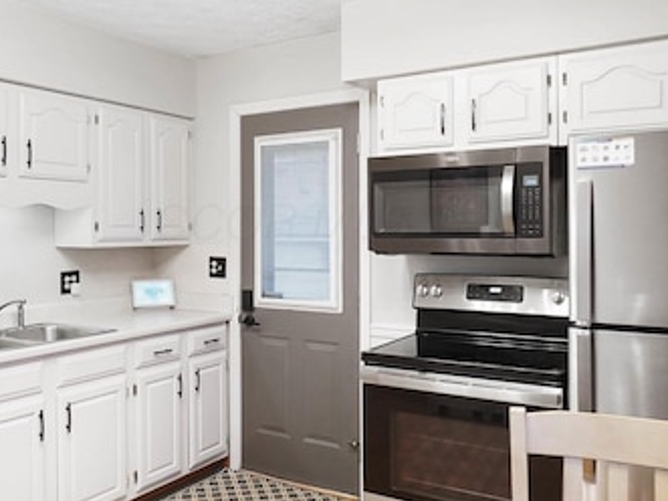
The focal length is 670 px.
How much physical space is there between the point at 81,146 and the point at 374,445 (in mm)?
1993

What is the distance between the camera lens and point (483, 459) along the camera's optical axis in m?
2.51

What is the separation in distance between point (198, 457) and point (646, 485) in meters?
2.29

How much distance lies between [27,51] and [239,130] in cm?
126

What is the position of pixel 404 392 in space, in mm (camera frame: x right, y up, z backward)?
(265, -545, -2650)

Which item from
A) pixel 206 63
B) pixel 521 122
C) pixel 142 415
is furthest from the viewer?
pixel 206 63

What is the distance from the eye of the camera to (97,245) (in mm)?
3411

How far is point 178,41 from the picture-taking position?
357cm

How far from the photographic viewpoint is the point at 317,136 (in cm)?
357

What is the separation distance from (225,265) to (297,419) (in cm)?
96

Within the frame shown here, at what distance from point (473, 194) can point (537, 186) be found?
0.82 ft

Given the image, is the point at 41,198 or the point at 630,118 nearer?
the point at 630,118

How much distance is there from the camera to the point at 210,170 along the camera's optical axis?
3.98 m

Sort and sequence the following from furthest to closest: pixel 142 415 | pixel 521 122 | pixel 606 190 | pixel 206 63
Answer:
pixel 206 63 → pixel 142 415 → pixel 521 122 → pixel 606 190

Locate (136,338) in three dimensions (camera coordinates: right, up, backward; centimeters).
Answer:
(-95, -42, -318)

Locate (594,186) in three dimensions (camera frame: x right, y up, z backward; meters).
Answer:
(0.83, 0.21, -2.23)

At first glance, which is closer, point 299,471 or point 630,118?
point 630,118

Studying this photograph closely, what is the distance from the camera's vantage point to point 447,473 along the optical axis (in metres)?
2.58

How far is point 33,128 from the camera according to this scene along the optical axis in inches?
119

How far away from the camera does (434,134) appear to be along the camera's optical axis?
2.87m

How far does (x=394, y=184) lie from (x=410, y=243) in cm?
26

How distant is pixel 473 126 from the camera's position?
2.80m

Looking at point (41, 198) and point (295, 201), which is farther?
point (295, 201)
